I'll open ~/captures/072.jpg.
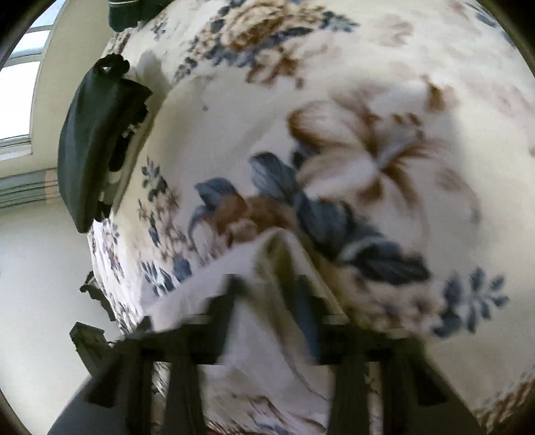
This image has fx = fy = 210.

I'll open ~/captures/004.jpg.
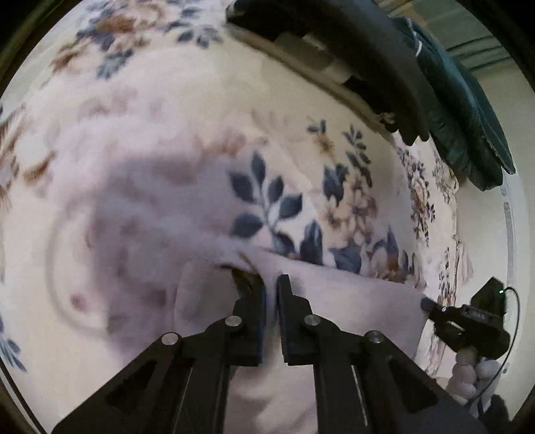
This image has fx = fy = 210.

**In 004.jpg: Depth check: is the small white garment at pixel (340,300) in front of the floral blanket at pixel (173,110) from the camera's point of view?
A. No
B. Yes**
A

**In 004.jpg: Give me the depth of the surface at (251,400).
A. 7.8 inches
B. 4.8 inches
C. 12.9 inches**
B

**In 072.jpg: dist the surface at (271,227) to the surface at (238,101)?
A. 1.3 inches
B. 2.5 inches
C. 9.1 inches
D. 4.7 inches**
D

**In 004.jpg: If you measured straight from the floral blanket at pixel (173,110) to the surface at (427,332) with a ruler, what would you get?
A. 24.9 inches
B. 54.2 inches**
A

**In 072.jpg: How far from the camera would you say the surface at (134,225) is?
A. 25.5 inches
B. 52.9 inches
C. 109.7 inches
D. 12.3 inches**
D

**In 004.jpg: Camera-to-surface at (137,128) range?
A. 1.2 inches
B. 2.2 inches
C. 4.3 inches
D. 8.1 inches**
C

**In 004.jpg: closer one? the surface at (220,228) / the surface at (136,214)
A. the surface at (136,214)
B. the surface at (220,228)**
A

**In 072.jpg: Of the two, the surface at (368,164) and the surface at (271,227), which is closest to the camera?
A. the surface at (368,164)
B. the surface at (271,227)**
A

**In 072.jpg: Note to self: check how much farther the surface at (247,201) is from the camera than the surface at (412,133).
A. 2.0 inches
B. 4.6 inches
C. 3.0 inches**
C

